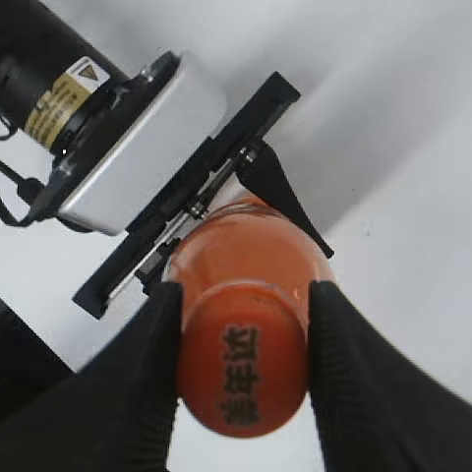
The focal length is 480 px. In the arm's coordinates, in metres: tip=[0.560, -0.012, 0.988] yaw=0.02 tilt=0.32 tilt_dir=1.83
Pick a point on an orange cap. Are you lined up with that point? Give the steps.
Orange cap: at (242, 366)
Where the gripper would land: (247, 320)
Offset right in the image ≈ 0.000 m
Offset up in the image ≈ -0.004 m
Image right, in the arm's axes = (cos(yaw), sin(yaw)) = (cos(0.02), sin(0.02)) = (1.000, 0.020)
Image up, in the arm's axes = (-sin(yaw), cos(yaw)) = (-0.020, 1.000)
Move = offset right * image right + offset up * image up = 0.000 * (1.000, 0.020) + (-0.004) * (-0.020, 1.000) = (0.000, -0.004) m
Target = tip + move = (0.560, -0.012) + (0.000, -0.004) = (0.560, -0.016) m
Length of the move = sqrt(0.000^2 + (-0.004)^2) = 0.004 m
Lined up (within 0.02 m)? 0.004 < 0.02, so yes
